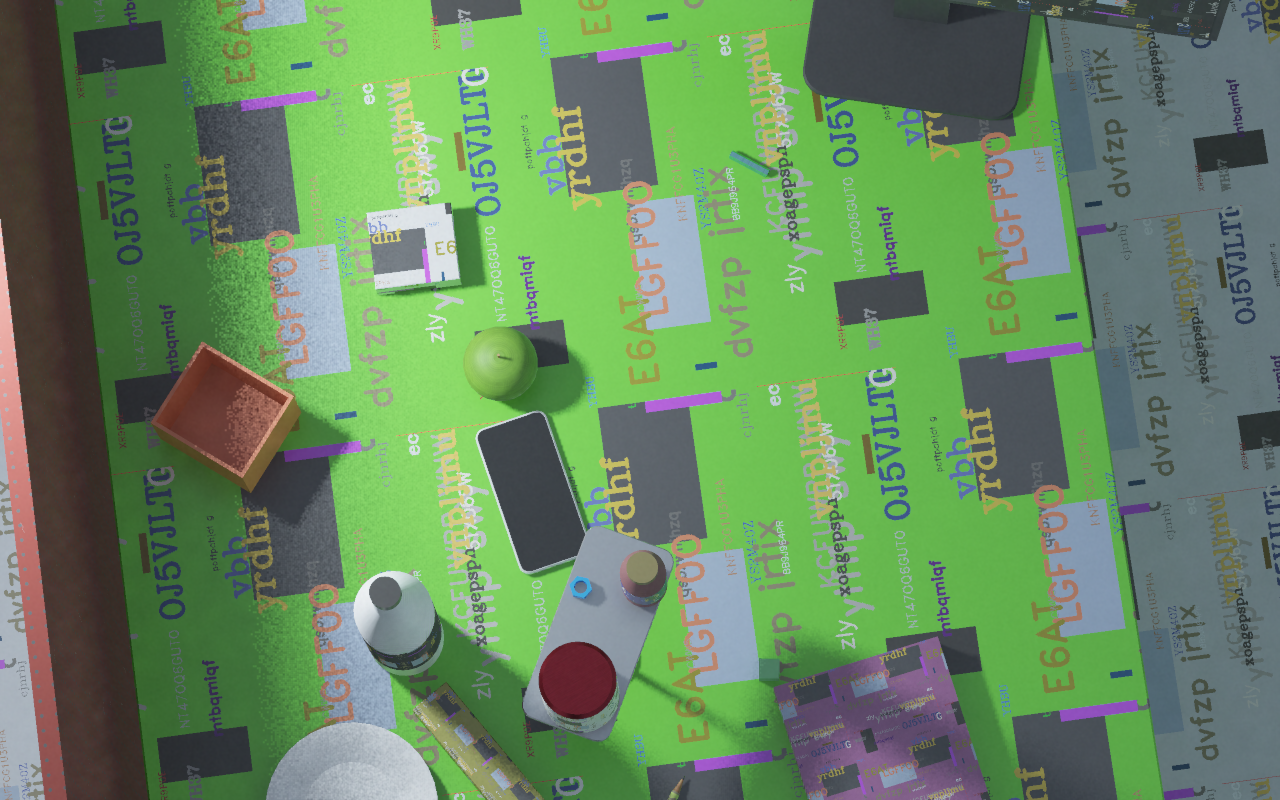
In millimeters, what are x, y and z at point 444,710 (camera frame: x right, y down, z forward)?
(-193, 306, 5246)

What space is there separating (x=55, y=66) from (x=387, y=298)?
0.531 meters

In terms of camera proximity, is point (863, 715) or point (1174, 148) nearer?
point (863, 715)

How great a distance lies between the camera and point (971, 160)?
5377 millimetres

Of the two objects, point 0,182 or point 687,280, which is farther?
point 687,280

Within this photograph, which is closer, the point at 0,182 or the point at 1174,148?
the point at 0,182

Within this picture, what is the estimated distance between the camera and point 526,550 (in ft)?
17.404

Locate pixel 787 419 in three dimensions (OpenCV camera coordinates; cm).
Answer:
(14.8, 2.0, 533.2)

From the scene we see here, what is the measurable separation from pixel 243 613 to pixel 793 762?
567 mm

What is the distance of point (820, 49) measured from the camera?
17.692 ft

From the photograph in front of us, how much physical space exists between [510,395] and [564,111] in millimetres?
309

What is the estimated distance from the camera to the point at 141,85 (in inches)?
213.07

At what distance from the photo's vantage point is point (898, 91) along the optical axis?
211.90 inches

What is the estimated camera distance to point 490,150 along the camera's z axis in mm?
5391

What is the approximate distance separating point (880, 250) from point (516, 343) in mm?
384

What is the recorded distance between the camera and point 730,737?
17.301ft

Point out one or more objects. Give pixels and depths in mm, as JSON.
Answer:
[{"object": "bottle", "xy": [399, 623], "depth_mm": 5074}, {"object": "phone", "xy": [532, 491], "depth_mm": 5316}]

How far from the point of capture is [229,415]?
5.343 m
